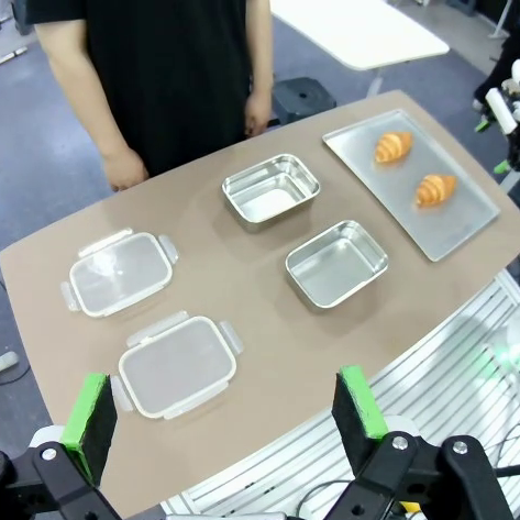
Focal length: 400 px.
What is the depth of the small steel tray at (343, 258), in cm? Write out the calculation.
True size ~ 13.1 cm
Edge pixels: (316, 237), (354, 292)
Size in the image = sqrt((354 - 316)**2 + (292 - 237)**2) = 67 px
Distance from the camera = focal length * true size / size in the image = 400 * 13.1 / 67 = 78.2 cm
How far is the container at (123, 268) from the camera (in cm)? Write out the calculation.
True size ~ 23.9 cm
Edge pixels: (65, 298), (173, 244)
Size in the image = sqrt((173 - 65)**2 + (298 - 244)**2) = 121 px
Distance from the camera = focal length * true size / size in the image = 400 * 23.9 / 121 = 79.0 cm
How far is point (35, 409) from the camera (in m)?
1.479
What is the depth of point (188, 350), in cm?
68.9
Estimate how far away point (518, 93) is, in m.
0.501
